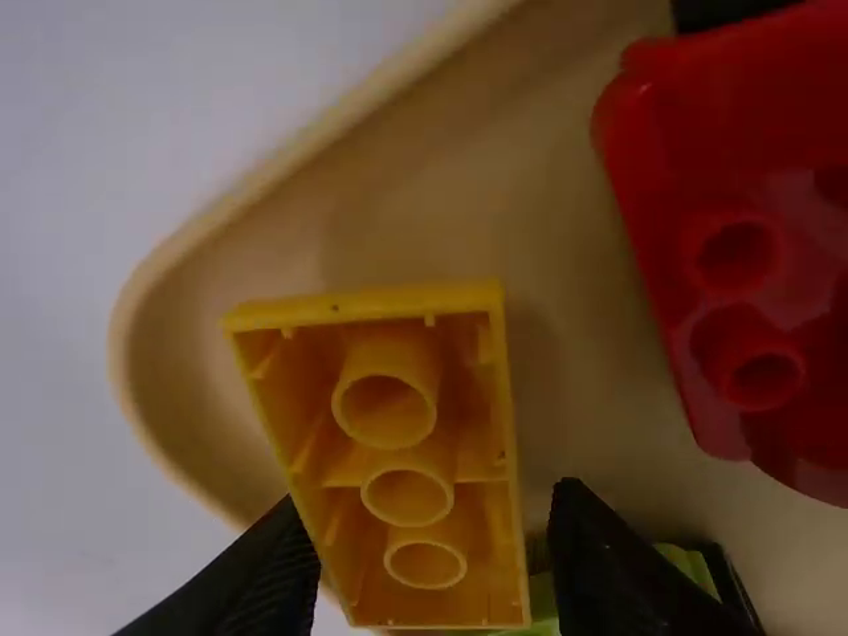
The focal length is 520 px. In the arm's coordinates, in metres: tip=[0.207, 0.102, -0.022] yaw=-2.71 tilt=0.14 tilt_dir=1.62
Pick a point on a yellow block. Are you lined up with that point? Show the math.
Yellow block: pixel (437, 464)
Spot straight below the gripper: (438, 510)
Error right in the image ≈ 0.001 m
Error up in the image ≈ 0.028 m
Image right, in the arm's axes = (cos(yaw), sin(yaw)) = (cos(-2.71), sin(-2.71)) = (-0.908, -0.418)
Image up, in the arm's axes = (-sin(yaw), cos(yaw)) = (0.418, -0.908)
Move = error right × image right + error up × image up = 0.001 × (-0.908, -0.418) + 0.028 × (0.418, -0.908) = (0.011, -0.026) m
Target = tip + move = (0.207, 0.102) + (0.011, -0.026) = (0.218, 0.076) m
Distance to move = √(0.011² + (-0.026)²) = 0.028 m
Lined up (within 0.02 m)? 0.028 ≥ 0.02, so no
